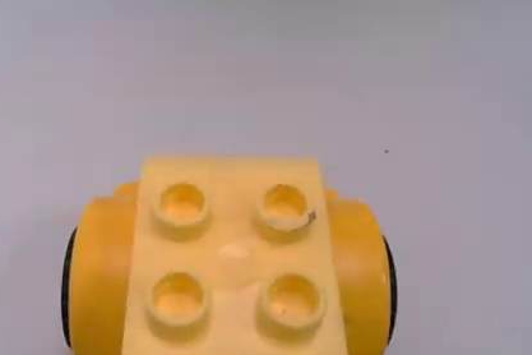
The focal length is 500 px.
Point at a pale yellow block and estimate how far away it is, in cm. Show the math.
Location: (211, 231)
Opposite edges: (132, 260), (332, 260)
Apparent size = 332 - 132 = 200 px
True size ~ 3.1 cm
Depth = focal length * true size / apparent size = 500 * 3.1 / 200 = 7.8 cm
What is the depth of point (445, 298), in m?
0.117
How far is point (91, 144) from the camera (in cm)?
14.3
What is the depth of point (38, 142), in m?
0.143
